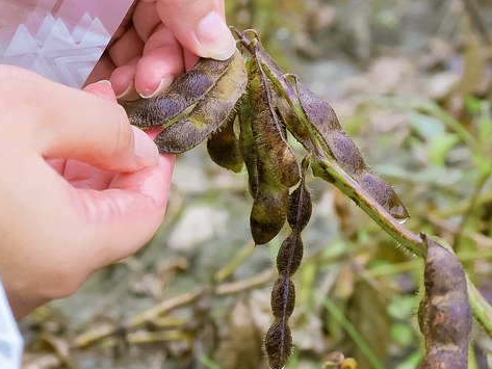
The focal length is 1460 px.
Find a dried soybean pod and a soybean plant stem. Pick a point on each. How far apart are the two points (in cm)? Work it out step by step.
Dried soybean pod: at (266, 170), depth ≈ 44.8 cm
Soybean plant stem: at (416, 248), depth ≈ 42.6 cm
Offset in the image plane ≈ 4.9 cm
Depth offset = 44.8 - 42.6 = 2.2 cm
Total distance = √(offset in the image plane² + depth offset²) = √(4.9² + 2.2²) = 5.4 cm
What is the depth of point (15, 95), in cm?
41.2
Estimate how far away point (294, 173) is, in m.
0.442
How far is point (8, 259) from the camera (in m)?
0.409
